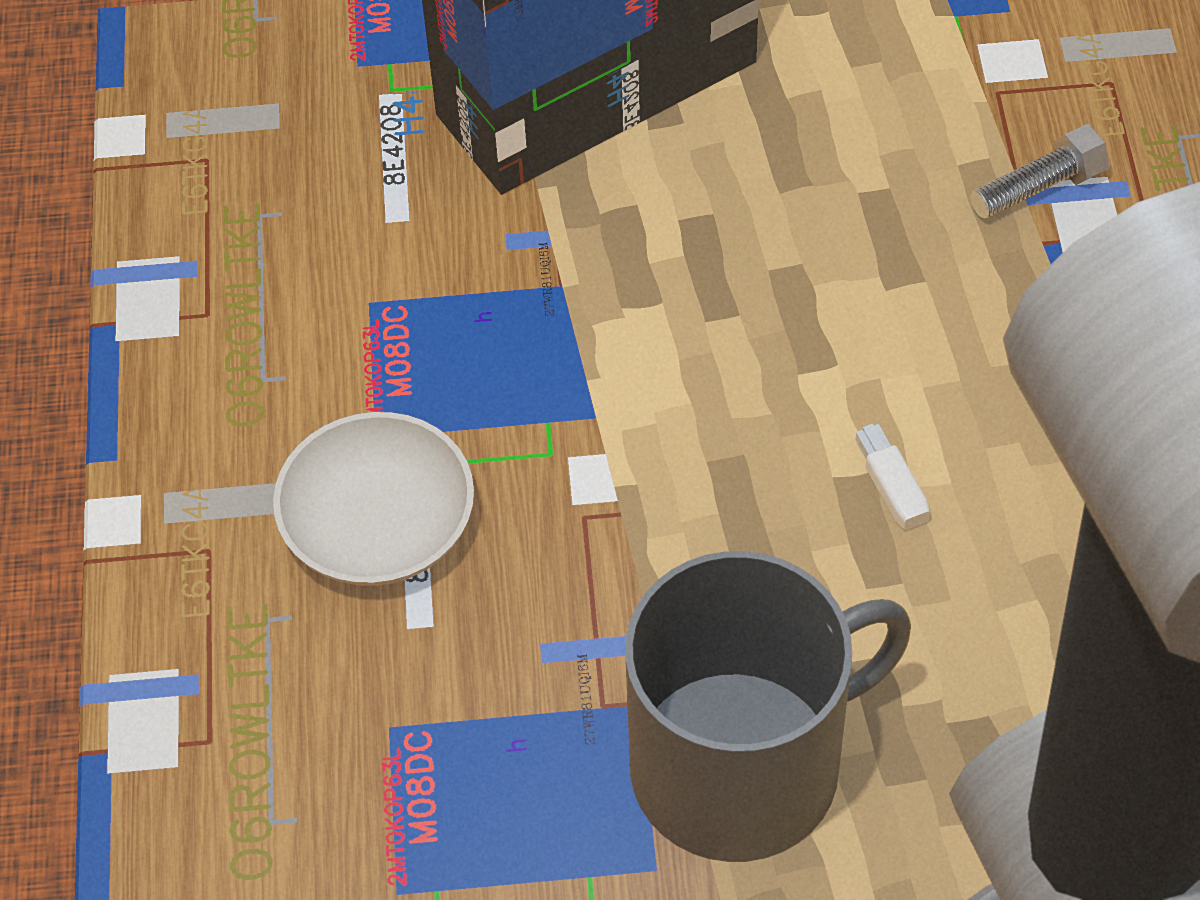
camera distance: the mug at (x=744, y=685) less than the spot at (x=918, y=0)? yep
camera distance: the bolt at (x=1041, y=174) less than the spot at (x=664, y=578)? nope
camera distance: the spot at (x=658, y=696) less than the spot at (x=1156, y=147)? yep
